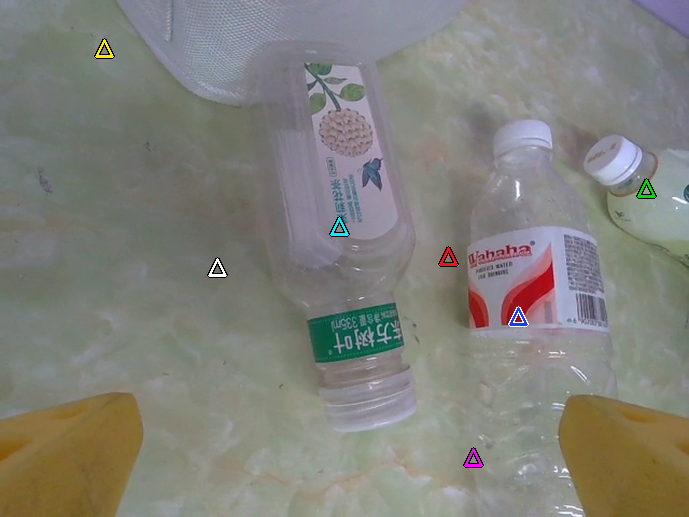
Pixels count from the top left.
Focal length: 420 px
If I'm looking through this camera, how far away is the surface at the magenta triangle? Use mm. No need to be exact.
Approximately 228 mm
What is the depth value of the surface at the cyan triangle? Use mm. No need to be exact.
Approximately 165 mm
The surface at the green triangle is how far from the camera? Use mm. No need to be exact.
Approximately 276 mm
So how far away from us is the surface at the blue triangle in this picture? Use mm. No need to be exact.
Approximately 200 mm
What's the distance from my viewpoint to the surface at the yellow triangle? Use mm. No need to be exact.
Approximately 201 mm
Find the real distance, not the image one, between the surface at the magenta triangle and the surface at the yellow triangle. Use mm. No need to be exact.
Approximately 280 mm
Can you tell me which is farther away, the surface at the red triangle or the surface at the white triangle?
The surface at the red triangle
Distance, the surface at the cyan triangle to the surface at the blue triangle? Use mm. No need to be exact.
Approximately 100 mm
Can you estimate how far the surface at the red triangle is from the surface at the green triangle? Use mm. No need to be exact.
Approximately 145 mm
